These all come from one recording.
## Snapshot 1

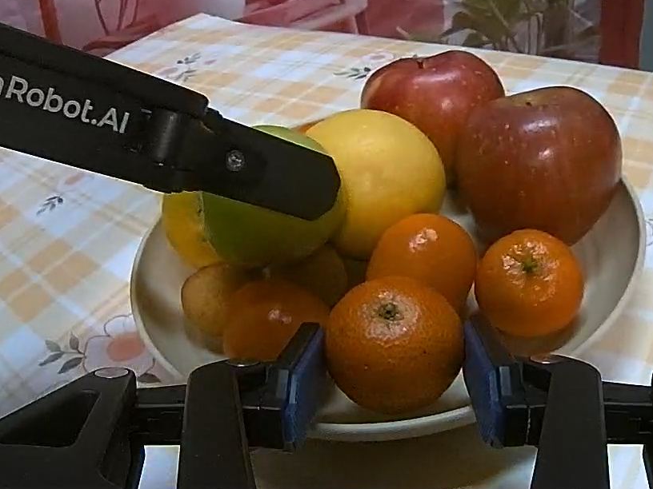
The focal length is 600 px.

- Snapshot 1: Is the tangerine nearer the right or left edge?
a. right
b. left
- a.
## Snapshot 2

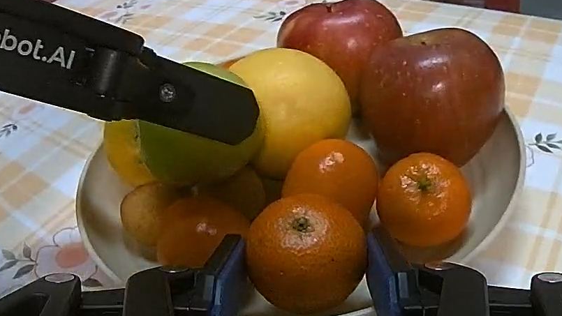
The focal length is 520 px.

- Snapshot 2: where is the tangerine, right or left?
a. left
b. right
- b.
